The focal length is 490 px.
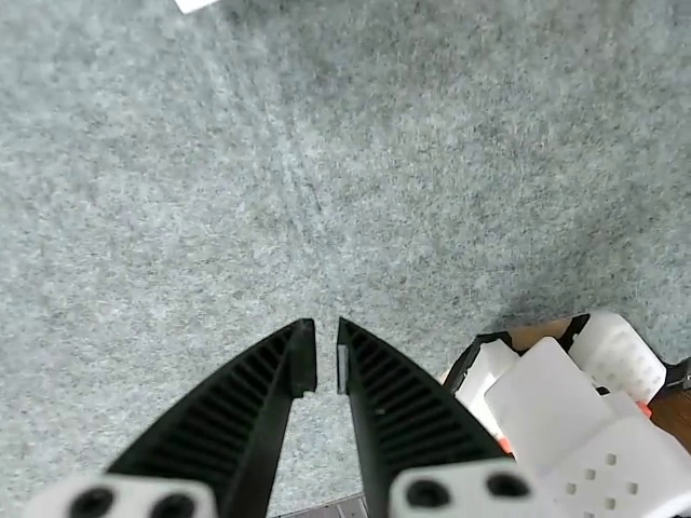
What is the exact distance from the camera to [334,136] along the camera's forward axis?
0.172 metres

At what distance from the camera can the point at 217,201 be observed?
177 millimetres

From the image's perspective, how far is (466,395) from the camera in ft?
0.788

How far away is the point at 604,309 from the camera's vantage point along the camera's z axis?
9.10 inches

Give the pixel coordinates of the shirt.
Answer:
(194,5)

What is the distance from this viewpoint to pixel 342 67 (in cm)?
16.1

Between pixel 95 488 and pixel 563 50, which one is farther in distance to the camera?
pixel 563 50

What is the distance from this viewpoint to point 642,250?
217mm

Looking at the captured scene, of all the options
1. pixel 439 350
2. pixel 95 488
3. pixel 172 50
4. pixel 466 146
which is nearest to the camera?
pixel 95 488

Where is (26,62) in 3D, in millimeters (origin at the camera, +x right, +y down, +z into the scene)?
(-92, -57, 147)

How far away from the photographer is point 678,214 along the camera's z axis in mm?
209

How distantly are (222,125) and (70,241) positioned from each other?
7.0 cm

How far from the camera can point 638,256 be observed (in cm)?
21.8

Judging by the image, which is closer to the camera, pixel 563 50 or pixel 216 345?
pixel 563 50

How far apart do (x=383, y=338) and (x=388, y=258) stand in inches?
1.63

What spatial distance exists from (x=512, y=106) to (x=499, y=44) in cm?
2.2

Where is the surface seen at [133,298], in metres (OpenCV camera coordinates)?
(-0.078, 0.017, 0.192)
